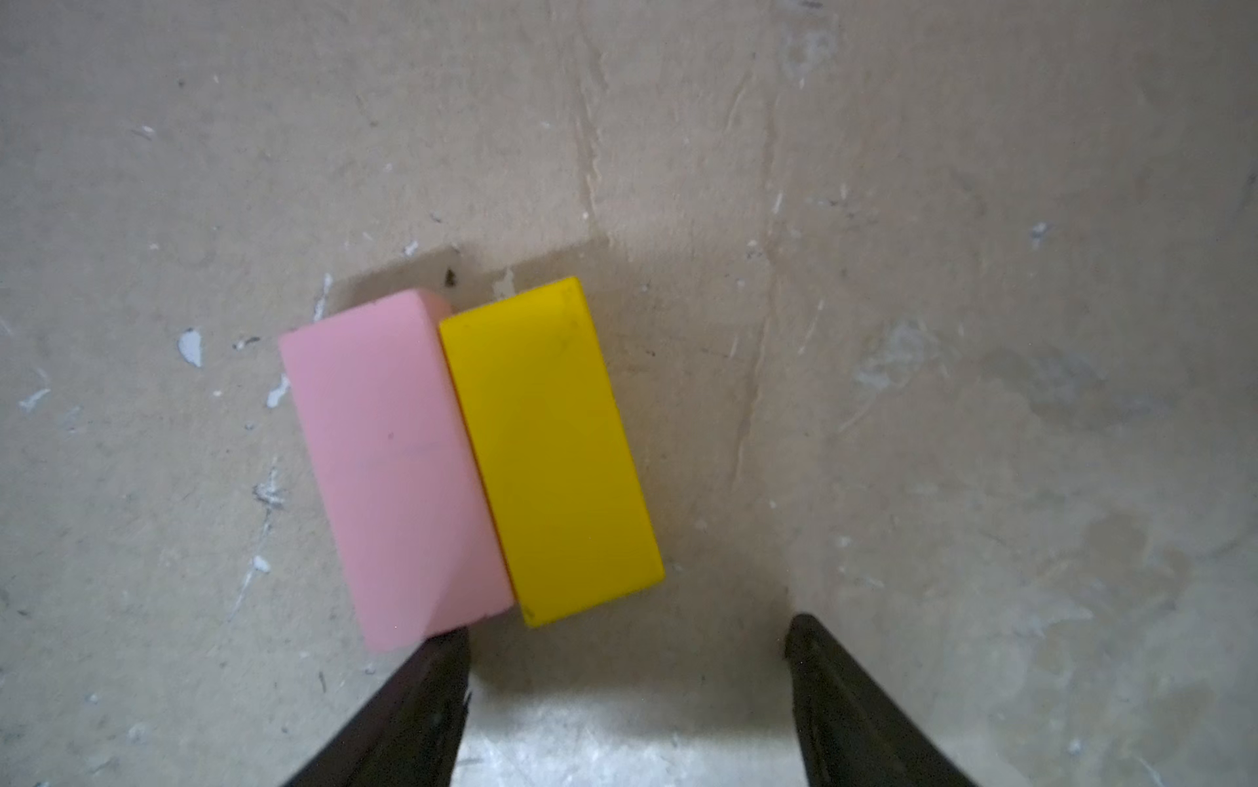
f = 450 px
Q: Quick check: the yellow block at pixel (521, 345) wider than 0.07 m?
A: No.
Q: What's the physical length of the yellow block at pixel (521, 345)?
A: 0.057 m.
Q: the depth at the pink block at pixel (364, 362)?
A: 0.085 m.
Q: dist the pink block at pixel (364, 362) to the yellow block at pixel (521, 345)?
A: 0.030 m.
